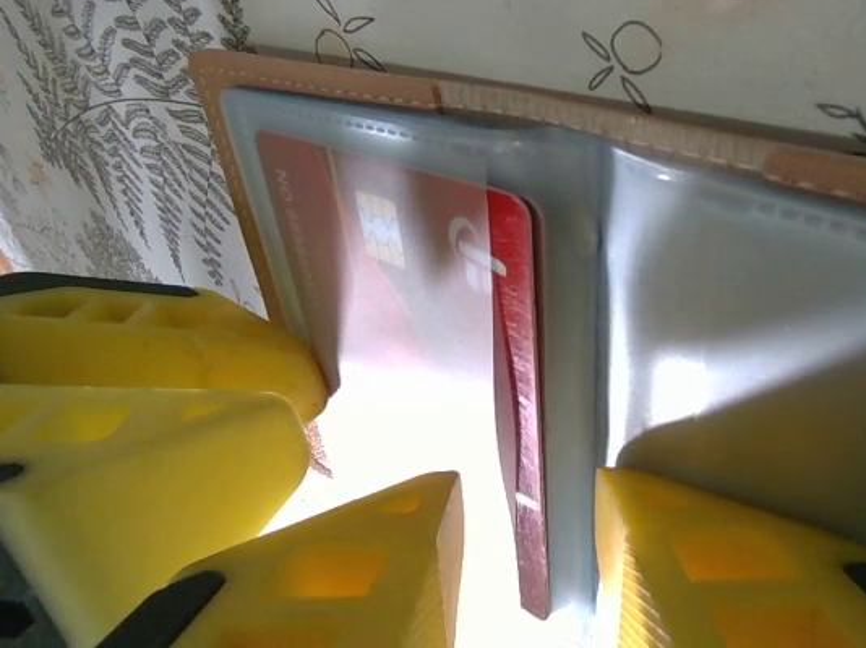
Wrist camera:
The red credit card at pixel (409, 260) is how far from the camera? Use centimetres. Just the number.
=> 9.5
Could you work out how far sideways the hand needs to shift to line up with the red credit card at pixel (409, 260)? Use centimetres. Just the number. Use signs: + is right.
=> -1.8
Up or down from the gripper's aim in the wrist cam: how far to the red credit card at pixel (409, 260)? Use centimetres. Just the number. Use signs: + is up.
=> 3.1
